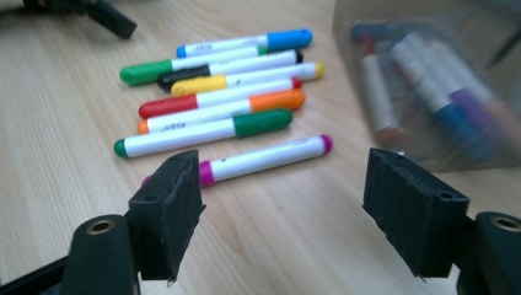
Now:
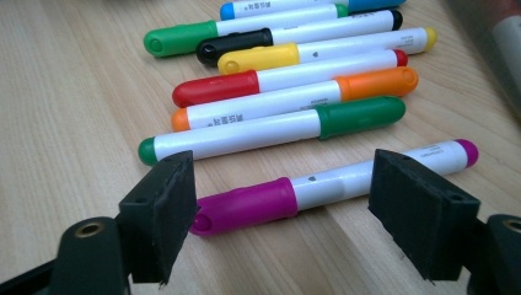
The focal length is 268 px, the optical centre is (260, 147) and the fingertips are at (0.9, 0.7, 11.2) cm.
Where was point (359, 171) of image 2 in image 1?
[255, 155]
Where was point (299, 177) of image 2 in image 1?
[217, 160]
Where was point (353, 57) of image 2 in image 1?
[263, 83]
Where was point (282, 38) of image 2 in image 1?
[216, 71]
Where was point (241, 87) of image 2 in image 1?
[185, 105]
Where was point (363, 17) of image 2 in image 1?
[273, 55]
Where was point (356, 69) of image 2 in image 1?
[263, 91]
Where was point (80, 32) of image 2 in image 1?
[72, 67]
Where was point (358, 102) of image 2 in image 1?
[262, 113]
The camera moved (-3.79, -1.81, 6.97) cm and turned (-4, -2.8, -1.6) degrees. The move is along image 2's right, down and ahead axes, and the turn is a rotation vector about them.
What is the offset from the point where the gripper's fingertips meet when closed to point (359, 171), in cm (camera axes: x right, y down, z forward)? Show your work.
Same point in image 1: (255, 155)
Lens distortion: small
Corrected for the turn = (255, 155) rotated by (4, 2.8, 1.6) degrees = (268, 136)
Shift in x = 268 - 359 = -91 px
Pixels from centre = 268 - 260 = 8 px
Depth = (focal length × move right - pixels from centre × move ahead) / shift = (268 × (-3.79) - 8 × 6.97) / (-91) = (-1015.72 - 55.76) / (-91) = -1071.48 / (-91) = 11.8 cm
Right of the camera = (x - centre x) × depth / focal length = (359 - 260) × 11.8 / 268 = 4.4 cm
Down from the camera = (y - centre y) × depth / focal length = (171 - 147) × 11.8 / 268 = 1.1 cm
Offset = (right, down, depth) - fingertips = (4.4, 1.1, 11.8) - (0.9, 0.7, 11.2) = (3.5, 0.4, 0.6) cm
Between the fingers? maybe
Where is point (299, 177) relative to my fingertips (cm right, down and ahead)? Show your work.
Same point in image 1: (217, 160)
Lens distortion: small
Corrected for the turn = (217, 160) rotated by (4, 2.8, 1.6) degrees = (230, 140)
Shift in x = 230 - 299 = -69 px
Pixels from centre = 230 - 260 = -30 px
Depth = (focal length × move right - pixels from centre × move ahead) / shift = (268 × (-3.79) - (-30) × 6.97) / (-69) = (-1015.72 - (-209.1)) / (-69) = -806.62 / (-69) = 11.7 cm
Right of the camera = (x - centre x) × depth / focal length = (299 - 260) × 11.7 / 268 = 1.7 cm
Down from the camera = (y - centre y) × depth / focal length = (177 - 147) × 11.7 / 268 = 1.3 cm
Offset = (right, down, depth) - fingertips = (1.7, 1.3, 11.7) - (0.9, 0.7, 11.2) = (0.8, 0.6, 0.5) cm
Between the fingers? yes
